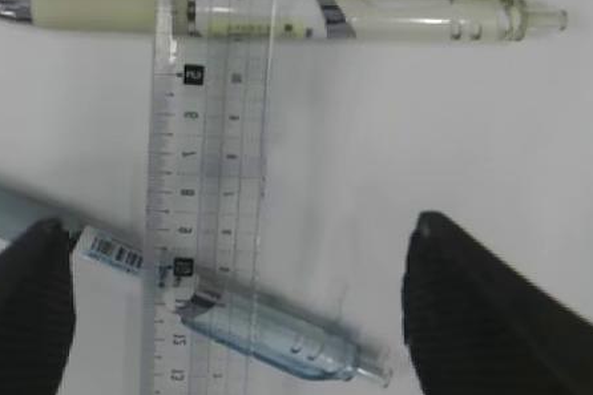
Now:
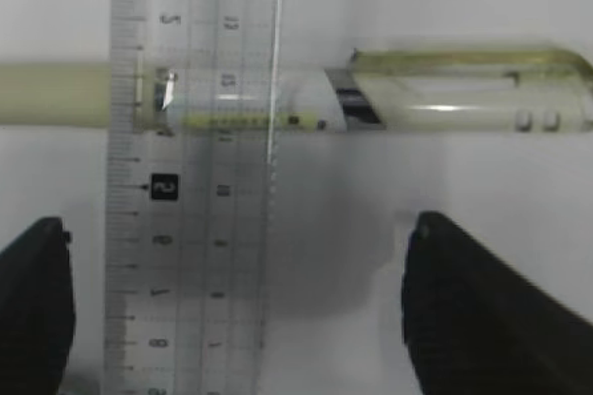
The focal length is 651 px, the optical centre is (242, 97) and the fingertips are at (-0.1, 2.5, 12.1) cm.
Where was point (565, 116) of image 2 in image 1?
[485, 27]
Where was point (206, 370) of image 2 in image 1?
[222, 213]
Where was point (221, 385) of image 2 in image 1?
[232, 224]
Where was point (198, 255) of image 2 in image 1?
[217, 126]
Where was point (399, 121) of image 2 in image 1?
[365, 30]
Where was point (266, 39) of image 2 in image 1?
out of view
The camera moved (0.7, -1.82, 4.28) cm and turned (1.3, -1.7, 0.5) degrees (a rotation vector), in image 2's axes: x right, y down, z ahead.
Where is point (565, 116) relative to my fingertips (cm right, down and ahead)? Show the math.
Match in image 1: (485, 27)
Lens distortion: small
With the camera's turn undone = (485, 27) rotated by (-1.3, 1.7, -0.5) degrees = (506, 39)
Parallax in y = 39 − 116 = -77 px
Pixels from centre = 39 − 97 = -58 px
Depth = (focal length × move down − pixels from centre × move ahead) ÷ parallax = (651 × (-1.82) − (-58) × 4.28) ÷ (-77) = (-1184.82 − (-248.24)) ÷ (-77) = -936.58 ÷ (-77) = 12.2 cm
Right of the camera = (x − centre x) × depth ÷ focal length = (565 − 242) × 12.2 ÷ 651 = 6.1 cm
Down from the camera = (y − centre y) × depth ÷ focal length = (116 − 97) × 12.2 ÷ 651 = 0.4 cm
Offset = (right, down, depth) − fingertips = (6.1, 0.4, 12.2) − (-0.1, 2.5, 12.1) = (6.2, -2.1, 0.1) cm
Between the fingers? no
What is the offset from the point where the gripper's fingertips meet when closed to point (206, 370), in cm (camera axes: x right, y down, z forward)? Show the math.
Match in image 1: (222, 213)
Lens distortion: small
With the camera's turn undone = (222, 213) rotated by (-1.3, 1.7, -0.5) degrees = (242, 228)
Parallax in y = 228 − 370 = -142 px
Pixels from centre = 228 − 97 = 131 px
Depth = (focal length × move down − pixels from centre × move ahead) ÷ parallax = (651 × (-1.82) − 131 × 4.28) ÷ (-142) = (-1184.82 − 560.68) ÷ (-142) = -1745.5 ÷ (-142) = 12.3 cm
Right of the camera = (x − centre x) × depth ÷ focal length = (206 − 242) × 12.3 ÷ 651 = -0.7 cm
Down from the camera = (y − centre y) × depth ÷ focal length = (370 − 97) × 12.3 ÷ 651 = 5.2 cm
Offset = (right, down, depth) − fingertips = (-0.7, 5.2, 12.3) − (-0.1, 2.5, 12.1) = (-0.6, 2.7, 0.2) cm
Between the fingers? no
